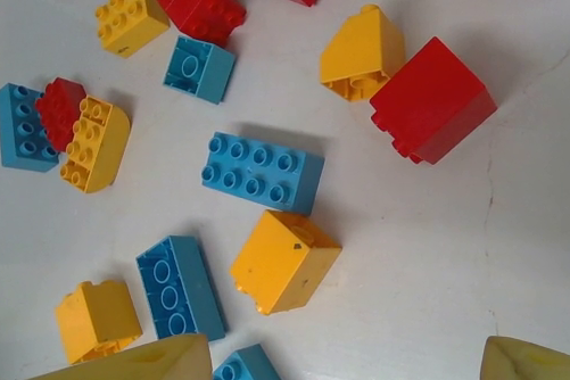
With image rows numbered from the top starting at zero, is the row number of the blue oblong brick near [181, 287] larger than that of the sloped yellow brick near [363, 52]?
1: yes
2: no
1: yes
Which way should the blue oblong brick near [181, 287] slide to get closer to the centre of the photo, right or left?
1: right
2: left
1: right
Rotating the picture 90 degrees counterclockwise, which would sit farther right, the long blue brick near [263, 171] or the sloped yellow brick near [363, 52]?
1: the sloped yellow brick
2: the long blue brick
2: the long blue brick
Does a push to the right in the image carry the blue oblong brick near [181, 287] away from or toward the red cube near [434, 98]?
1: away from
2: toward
2: toward
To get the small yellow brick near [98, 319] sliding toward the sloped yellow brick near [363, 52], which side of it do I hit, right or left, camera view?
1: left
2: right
1: left
